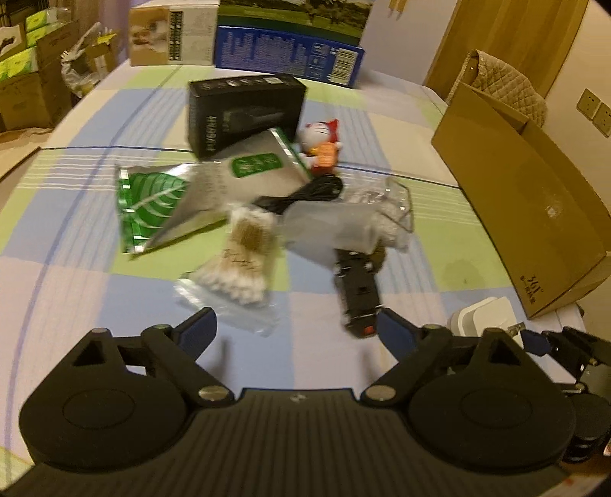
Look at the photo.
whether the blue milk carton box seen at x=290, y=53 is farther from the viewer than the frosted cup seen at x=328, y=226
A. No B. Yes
B
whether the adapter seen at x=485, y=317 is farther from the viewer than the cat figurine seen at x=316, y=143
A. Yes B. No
B
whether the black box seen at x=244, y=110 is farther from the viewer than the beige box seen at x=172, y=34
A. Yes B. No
B
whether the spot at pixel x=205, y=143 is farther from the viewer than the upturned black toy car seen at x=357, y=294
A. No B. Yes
B
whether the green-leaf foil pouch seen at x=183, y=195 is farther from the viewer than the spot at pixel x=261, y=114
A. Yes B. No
B
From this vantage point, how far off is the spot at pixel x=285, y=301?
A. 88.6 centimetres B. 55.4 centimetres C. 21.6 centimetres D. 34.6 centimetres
C
